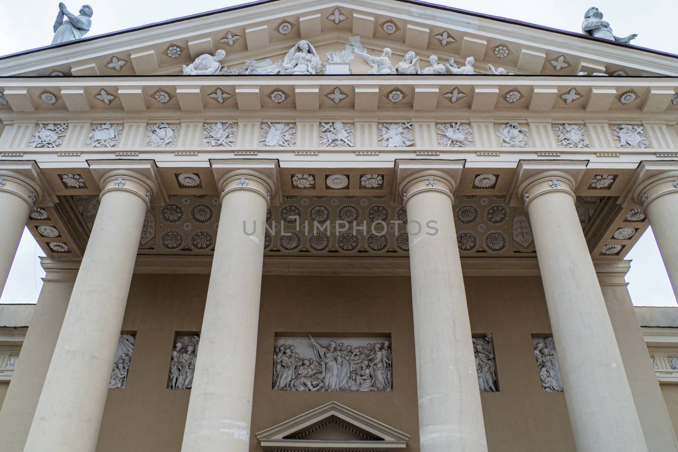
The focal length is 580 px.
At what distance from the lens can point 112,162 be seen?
10969 millimetres

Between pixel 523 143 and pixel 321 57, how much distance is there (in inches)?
185

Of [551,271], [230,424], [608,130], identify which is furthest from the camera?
[608,130]

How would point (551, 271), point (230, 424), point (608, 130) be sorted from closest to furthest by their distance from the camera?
1. point (230, 424)
2. point (551, 271)
3. point (608, 130)

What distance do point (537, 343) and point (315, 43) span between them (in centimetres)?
890

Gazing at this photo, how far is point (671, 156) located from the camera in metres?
11.1

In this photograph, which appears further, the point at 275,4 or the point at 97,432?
the point at 275,4

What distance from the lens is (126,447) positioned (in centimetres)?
1273

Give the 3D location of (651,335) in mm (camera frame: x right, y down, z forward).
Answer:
(8648, 3037, 15953)

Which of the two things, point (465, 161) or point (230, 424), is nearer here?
point (230, 424)

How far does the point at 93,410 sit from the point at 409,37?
949 centimetres

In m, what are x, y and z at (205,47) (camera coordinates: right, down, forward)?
(-2.86, -3.83, 12.34)

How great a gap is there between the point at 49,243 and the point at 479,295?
35.1ft

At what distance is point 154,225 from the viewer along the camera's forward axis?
49.3ft

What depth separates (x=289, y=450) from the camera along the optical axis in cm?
1241

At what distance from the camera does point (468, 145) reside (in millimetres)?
11383

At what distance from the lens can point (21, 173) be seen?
11.0 meters

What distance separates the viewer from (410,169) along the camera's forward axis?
10.9 metres

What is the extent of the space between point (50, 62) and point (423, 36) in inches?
308

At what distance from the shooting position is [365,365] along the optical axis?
13789 millimetres

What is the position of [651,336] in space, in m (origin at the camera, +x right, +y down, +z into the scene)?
(8.63, 3.06, 15.94)

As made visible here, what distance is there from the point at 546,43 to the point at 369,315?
7366 millimetres

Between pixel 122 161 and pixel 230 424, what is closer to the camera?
pixel 230 424
